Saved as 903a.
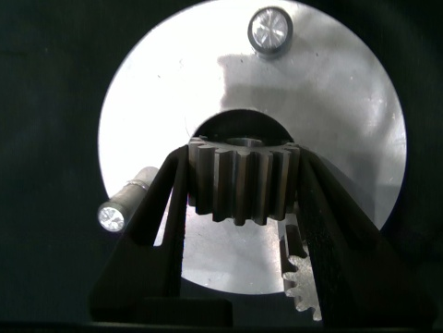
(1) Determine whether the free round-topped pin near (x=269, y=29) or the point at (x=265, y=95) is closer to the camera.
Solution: The free round-topped pin near (x=269, y=29) is closer.
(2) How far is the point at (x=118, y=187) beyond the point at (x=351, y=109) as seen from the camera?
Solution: The gap is 2.3 cm.
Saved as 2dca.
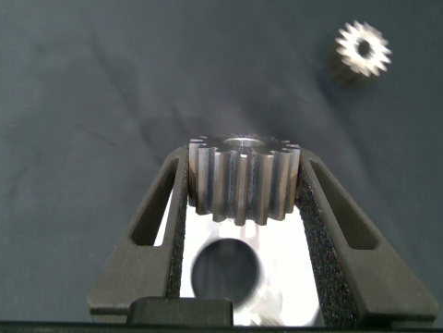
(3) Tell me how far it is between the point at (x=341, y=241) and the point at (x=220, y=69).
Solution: Roughly 18.2 cm in a straight line.
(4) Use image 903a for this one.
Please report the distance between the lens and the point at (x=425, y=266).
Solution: About 14.1 cm.
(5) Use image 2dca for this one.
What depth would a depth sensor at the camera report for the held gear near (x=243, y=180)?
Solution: Roughly 10.3 cm from the viewpoint.
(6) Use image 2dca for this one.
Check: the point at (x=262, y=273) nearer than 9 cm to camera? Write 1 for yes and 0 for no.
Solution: 0
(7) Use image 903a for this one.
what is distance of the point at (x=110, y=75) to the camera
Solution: It's about 13.3 cm away.
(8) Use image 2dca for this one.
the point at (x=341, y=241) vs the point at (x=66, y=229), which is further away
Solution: Farther: the point at (x=66, y=229)
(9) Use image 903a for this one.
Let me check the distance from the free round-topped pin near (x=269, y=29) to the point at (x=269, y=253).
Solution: My estimate is 9.6 cm.
